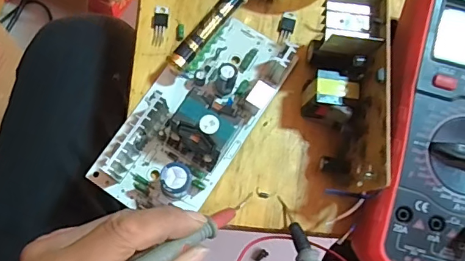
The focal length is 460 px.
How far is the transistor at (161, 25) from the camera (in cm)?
32.5
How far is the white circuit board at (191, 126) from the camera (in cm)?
28.8
